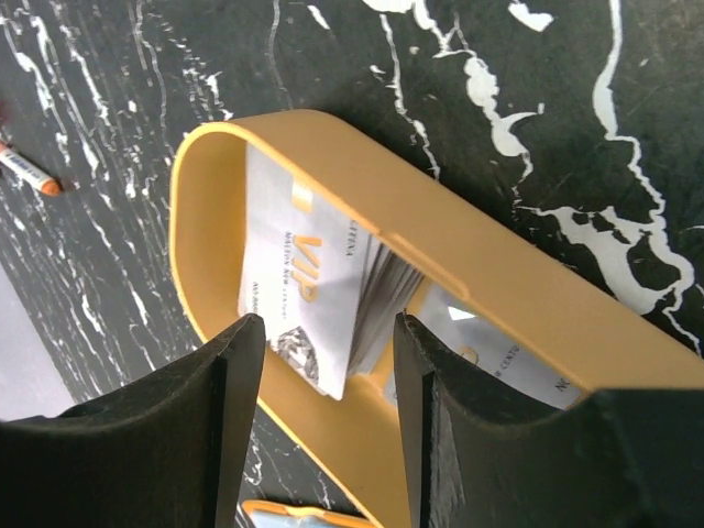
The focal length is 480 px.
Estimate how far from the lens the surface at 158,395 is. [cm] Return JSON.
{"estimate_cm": 8.2}
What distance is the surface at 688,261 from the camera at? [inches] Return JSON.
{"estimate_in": 4.4}
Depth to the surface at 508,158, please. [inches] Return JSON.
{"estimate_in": 5.1}
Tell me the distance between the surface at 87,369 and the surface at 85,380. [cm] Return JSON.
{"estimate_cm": 3.6}
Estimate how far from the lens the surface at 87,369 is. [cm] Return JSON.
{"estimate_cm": 52.0}
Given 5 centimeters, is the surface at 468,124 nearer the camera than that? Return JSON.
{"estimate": false}
